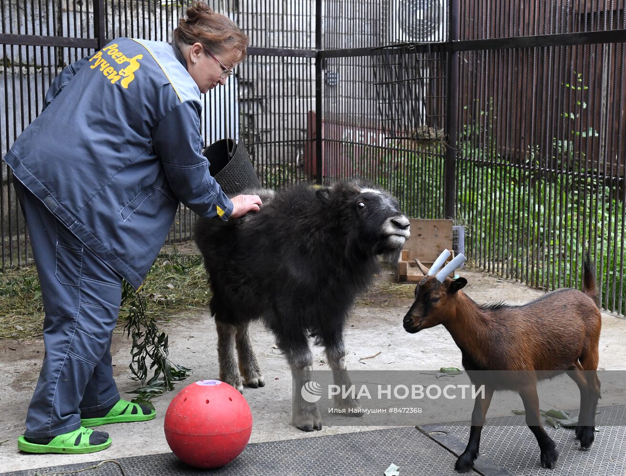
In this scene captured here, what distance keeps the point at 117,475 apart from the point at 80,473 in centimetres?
18

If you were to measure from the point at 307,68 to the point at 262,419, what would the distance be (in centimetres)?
640

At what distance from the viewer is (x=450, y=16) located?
25.3 ft

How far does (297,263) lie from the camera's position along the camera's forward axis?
13.6 ft

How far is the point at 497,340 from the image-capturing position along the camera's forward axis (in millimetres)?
3520

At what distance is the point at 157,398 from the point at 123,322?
1879 mm

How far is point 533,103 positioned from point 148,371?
438 cm

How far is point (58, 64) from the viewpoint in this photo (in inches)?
318

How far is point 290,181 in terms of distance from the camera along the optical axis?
9.76 metres

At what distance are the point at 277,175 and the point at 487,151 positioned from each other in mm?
3131

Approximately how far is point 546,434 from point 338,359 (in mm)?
1314

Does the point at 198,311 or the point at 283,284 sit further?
the point at 198,311

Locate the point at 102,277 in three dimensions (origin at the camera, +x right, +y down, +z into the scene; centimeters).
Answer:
(-109, 20, 374)

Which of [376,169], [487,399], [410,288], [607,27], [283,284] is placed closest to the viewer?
[487,399]

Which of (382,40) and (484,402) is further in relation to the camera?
(382,40)

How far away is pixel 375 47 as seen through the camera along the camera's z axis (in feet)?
28.4

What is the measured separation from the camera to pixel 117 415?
165 inches

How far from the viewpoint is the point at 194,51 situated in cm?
387

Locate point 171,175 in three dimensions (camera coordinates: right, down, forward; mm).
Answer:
(-743, -327, 3781)

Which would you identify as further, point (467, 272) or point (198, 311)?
point (467, 272)

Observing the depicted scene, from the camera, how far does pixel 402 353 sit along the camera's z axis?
5398 mm

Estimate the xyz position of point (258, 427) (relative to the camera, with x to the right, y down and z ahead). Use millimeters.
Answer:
(-318, 1102, 4180)

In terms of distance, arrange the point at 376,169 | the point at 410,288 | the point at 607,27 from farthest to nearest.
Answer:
the point at 376,169
the point at 410,288
the point at 607,27
